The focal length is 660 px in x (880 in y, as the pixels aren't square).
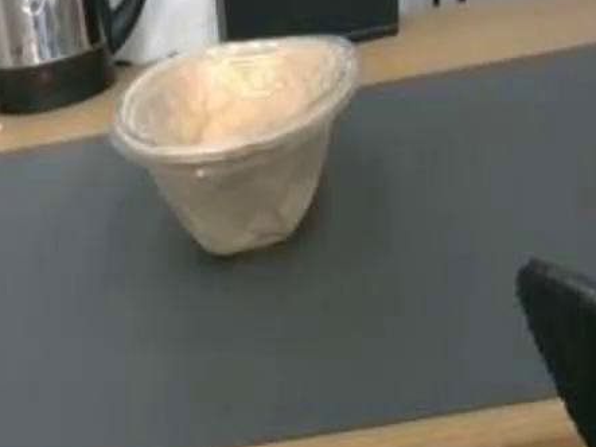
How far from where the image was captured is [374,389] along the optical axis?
0.28 m

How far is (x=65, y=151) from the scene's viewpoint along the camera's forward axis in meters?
0.59

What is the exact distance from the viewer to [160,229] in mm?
427

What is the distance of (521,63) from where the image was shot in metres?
0.63

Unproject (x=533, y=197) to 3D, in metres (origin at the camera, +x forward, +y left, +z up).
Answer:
(0.410, -0.135, 0.011)

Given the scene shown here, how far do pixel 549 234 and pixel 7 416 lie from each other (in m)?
0.29

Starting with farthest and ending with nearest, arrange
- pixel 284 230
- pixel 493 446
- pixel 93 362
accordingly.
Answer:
1. pixel 284 230
2. pixel 93 362
3. pixel 493 446

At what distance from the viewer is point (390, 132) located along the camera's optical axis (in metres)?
0.53

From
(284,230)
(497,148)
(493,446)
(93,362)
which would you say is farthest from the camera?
(497,148)

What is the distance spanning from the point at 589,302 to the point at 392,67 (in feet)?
1.91

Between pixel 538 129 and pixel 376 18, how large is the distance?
33.1cm

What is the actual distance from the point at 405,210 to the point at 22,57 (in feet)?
1.61

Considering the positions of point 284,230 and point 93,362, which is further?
point 284,230

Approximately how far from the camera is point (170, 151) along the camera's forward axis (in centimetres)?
32.1

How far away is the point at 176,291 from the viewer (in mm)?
363

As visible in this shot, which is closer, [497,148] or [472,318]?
[472,318]

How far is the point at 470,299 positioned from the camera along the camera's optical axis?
32.9 centimetres

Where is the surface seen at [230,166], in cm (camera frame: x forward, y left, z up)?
(32.1, 3.4, 2.0)

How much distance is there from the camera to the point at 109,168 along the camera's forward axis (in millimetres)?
536

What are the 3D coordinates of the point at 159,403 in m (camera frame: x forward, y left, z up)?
(0.285, 0.062, -0.061)

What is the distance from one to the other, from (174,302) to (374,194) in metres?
0.15

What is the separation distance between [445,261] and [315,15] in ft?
1.51

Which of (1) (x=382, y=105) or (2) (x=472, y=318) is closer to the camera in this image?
(2) (x=472, y=318)
